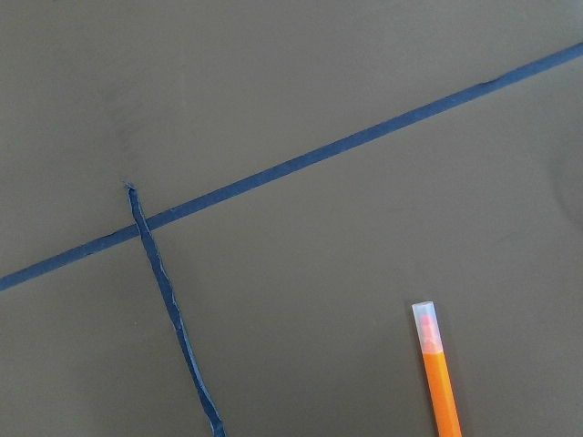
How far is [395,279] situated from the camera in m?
0.33

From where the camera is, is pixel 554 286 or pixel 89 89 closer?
pixel 554 286

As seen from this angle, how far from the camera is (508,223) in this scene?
327 millimetres

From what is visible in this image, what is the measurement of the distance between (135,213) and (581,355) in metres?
0.36

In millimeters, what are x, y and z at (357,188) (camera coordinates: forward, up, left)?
(334, 25, -52)

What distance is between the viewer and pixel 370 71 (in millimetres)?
342

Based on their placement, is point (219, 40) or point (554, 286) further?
point (219, 40)

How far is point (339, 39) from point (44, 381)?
360mm

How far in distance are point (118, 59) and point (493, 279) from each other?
0.35 metres

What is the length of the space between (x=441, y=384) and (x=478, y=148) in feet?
0.60

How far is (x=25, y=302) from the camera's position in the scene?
0.34 meters

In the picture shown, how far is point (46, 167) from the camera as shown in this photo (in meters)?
0.35

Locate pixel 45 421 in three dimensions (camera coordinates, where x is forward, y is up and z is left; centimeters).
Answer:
(32.9, -15.6, 19.3)

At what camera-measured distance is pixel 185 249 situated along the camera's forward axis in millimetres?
336

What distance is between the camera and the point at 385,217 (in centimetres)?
33.2

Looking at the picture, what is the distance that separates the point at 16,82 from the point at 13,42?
0.117 ft

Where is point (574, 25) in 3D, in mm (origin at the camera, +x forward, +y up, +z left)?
(338, 158, -227)

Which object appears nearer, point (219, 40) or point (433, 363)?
point (433, 363)

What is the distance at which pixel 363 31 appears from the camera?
34.5 cm

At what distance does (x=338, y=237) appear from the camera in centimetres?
33.2
